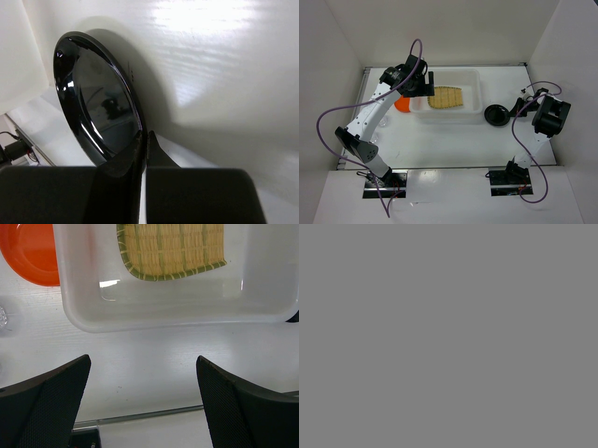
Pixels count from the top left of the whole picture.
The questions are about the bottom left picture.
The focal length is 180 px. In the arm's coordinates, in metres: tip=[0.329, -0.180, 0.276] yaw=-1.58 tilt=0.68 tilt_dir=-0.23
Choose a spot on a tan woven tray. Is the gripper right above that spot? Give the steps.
Tan woven tray: at (172, 247)
Going straight down, the gripper lands at: (129, 328)
Error right in the picture ≈ 0.095 m
Error up in the picture ≈ 0.147 m
Picture right, in the arm's axes = (cos(yaw), sin(yaw)) = (cos(-1.58), sin(-1.58)) = (-0.009, -1.000)
Picture up, in the arm's axes = (-sin(yaw), cos(yaw)) = (1.000, -0.009)
Move = error right × picture right + error up × picture up = 0.095 × (-0.009, -1.000) + 0.147 × (1.000, -0.009) = (0.146, -0.096) m
Target = tip + move = (0.329, -0.180) + (0.146, -0.096) = (0.475, -0.276) m
Length of the move = √(0.146² + (-0.096)²) = 0.175 m
Lined up (within 0.02 m)? 0.175 ≥ 0.02, so no
